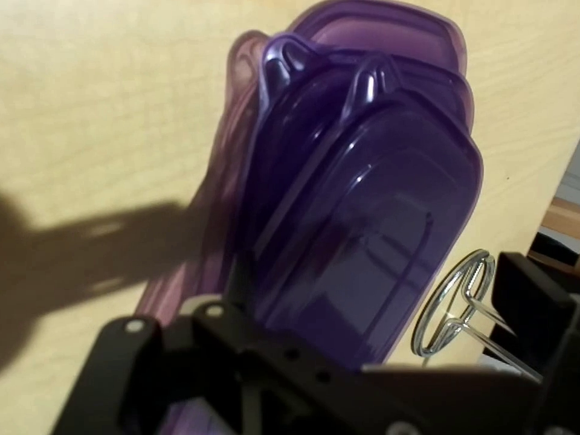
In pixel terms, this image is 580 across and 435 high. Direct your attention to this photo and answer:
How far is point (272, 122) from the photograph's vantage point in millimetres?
177

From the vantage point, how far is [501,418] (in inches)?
3.24

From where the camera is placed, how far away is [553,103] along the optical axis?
409 mm

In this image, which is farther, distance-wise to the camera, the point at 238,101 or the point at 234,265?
the point at 238,101

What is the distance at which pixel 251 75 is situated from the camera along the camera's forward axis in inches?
7.06

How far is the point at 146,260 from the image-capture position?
0.188 meters

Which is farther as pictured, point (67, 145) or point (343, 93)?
point (343, 93)

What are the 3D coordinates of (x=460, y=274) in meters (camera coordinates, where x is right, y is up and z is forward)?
(0.172, -0.058, 0.448)

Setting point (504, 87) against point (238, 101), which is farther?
point (504, 87)

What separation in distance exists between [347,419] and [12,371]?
0.508 ft

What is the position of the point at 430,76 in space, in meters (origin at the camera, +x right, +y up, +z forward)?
(0.071, 0.072, 0.226)

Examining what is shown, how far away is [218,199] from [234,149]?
0.024 metres

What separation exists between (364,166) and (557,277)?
0.569 metres

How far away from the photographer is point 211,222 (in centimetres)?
20.0

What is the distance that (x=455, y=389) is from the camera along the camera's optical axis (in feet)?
0.295

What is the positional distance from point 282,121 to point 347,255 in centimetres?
8.7

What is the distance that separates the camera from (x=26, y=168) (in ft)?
0.461
